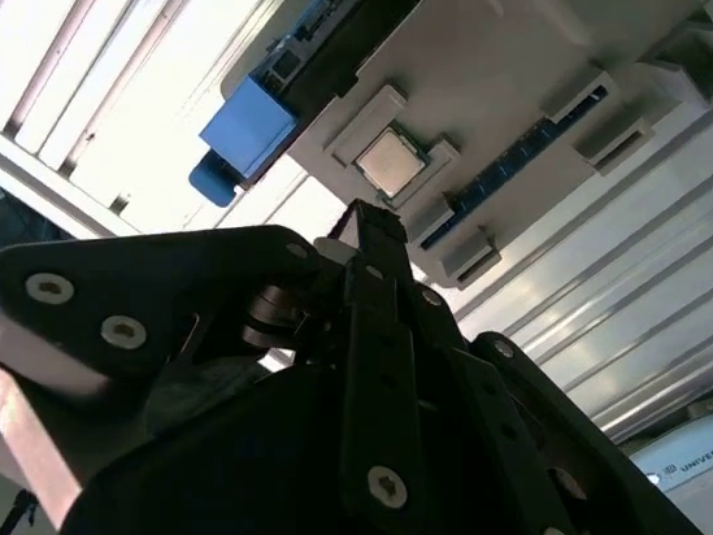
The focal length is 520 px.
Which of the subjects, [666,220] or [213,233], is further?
[666,220]

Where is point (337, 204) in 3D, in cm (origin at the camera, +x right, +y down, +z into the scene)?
(-1.3, -4.2, 34.8)

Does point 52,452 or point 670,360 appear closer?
point 52,452

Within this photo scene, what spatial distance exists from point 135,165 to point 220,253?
0.875 feet

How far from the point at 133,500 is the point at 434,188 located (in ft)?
0.969

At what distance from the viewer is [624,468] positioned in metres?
0.102

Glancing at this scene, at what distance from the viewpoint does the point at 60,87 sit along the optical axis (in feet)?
1.018

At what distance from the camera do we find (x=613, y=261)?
372mm

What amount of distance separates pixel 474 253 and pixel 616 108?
11.8cm

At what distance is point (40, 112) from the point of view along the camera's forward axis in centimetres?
31.7

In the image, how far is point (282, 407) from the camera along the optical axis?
8.1 centimetres

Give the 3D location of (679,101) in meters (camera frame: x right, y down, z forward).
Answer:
(0.190, -0.097, 0.307)

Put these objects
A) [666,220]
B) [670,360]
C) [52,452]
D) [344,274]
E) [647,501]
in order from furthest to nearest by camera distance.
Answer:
[670,360]
[666,220]
[344,274]
[647,501]
[52,452]

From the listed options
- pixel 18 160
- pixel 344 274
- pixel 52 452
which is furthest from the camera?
pixel 18 160

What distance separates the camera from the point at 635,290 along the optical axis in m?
0.384

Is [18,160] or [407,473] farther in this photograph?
[18,160]

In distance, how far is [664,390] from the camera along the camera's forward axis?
433 mm

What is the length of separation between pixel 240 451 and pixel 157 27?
11.62 inches

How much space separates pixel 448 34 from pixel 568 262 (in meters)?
0.181

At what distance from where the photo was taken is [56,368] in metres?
0.072

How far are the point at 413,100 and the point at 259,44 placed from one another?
3.74 inches

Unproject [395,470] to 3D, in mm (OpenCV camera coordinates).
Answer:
(5, 29, 72)

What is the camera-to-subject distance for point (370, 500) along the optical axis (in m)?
0.066
